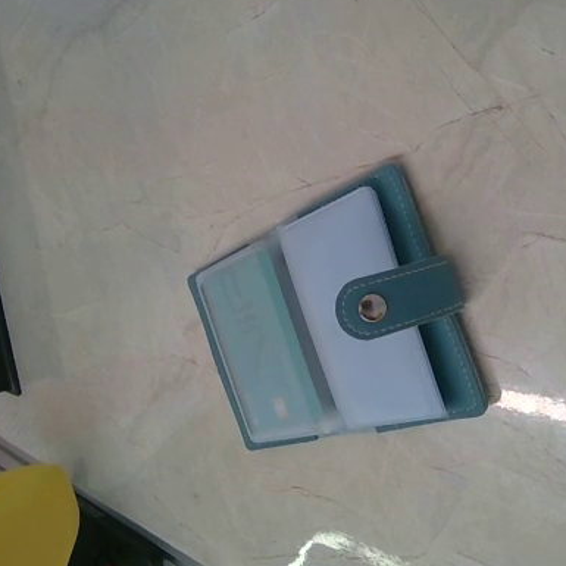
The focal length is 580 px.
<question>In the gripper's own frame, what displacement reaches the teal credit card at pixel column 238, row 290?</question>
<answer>Left: 5.9 cm; down: 6.4 cm; forward: 19.0 cm.</answer>
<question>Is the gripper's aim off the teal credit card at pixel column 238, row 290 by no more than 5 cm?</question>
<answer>No.</answer>
